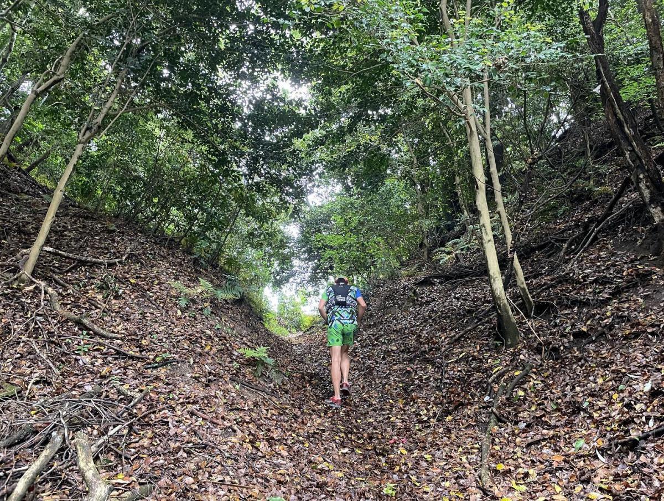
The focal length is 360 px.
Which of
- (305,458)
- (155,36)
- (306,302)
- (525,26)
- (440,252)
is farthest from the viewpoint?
(306,302)

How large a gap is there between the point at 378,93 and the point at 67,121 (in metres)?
7.00

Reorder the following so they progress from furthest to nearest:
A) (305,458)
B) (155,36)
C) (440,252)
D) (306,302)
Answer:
1. (306,302)
2. (440,252)
3. (155,36)
4. (305,458)

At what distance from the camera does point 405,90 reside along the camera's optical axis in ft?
26.2

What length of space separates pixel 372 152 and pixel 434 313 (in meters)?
4.42

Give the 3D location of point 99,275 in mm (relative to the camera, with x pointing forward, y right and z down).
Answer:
(6492, -4193, 445)

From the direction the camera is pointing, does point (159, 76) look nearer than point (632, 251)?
No

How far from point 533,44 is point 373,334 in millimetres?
8241

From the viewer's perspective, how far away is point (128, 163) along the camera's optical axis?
31.2 ft

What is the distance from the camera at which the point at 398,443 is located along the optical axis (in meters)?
4.98

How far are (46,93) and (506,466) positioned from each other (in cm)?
1030

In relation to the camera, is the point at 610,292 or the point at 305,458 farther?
the point at 610,292

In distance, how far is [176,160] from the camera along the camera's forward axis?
9812 mm

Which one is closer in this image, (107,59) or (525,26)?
(525,26)

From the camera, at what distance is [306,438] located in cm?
485

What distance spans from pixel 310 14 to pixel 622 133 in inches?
242

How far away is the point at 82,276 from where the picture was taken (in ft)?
20.5

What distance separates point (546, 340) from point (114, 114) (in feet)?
29.9

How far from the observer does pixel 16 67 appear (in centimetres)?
949

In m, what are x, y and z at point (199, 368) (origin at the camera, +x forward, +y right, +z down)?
(5.23, -1.93, 1.71)

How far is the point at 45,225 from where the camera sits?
18.6 feet

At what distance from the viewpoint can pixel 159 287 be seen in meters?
7.25

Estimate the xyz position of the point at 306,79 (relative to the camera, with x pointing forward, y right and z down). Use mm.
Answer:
(9133, -654, -4338)
